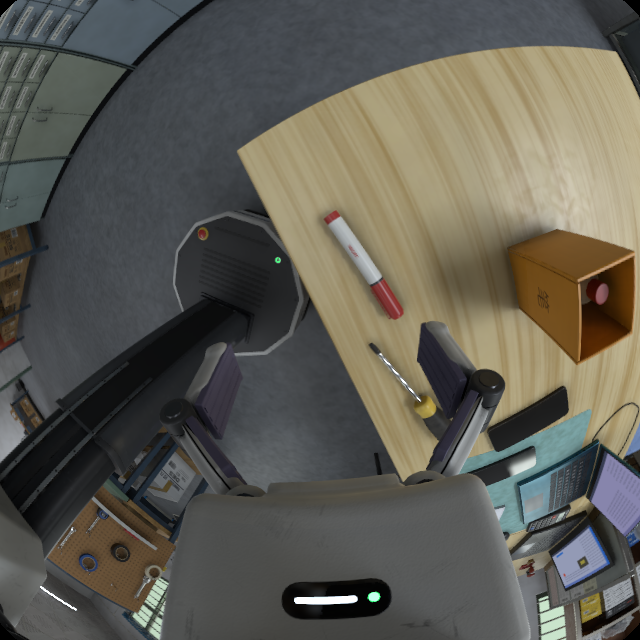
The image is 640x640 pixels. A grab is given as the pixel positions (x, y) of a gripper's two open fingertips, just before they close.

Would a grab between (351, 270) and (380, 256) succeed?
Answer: Yes

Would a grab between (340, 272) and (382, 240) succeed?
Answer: Yes

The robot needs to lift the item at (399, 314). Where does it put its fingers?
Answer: [[352, 273], [381, 255]]

